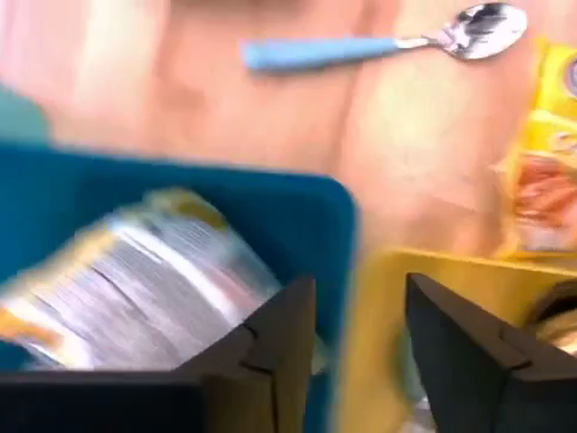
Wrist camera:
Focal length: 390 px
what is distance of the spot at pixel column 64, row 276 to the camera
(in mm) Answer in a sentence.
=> The spot at pixel column 64, row 276 sits 168 millimeters from the camera.
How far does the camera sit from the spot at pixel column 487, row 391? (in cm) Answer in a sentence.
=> In this image, the depth of the spot at pixel column 487, row 391 is roughly 6.1 centimeters.
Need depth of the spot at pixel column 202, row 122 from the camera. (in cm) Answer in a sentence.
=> The camera sees the spot at pixel column 202, row 122 at a depth of 23.9 centimeters.
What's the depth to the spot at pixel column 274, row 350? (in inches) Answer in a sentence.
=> In this image, the depth of the spot at pixel column 274, row 350 is roughly 2.5 inches.
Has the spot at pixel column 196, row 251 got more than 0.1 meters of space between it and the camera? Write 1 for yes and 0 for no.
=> 1
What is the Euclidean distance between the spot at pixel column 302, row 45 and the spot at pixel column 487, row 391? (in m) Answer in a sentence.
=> From the spot at pixel column 302, row 45 to the spot at pixel column 487, row 391 it is 0.203 meters.
